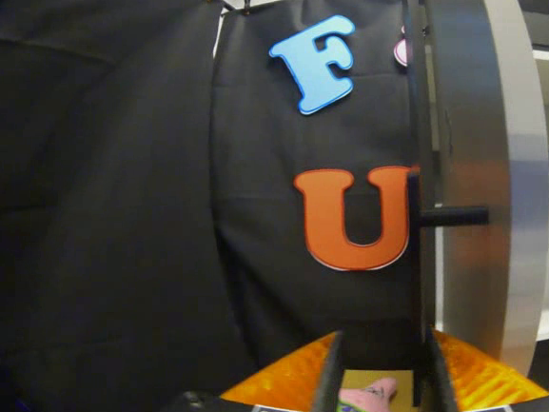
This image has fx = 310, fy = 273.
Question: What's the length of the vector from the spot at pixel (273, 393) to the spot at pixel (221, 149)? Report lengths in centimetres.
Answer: Approx. 81.2 cm.

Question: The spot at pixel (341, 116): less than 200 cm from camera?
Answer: Yes.

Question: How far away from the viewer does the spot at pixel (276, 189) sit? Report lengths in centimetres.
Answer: Approx. 81.9 cm.

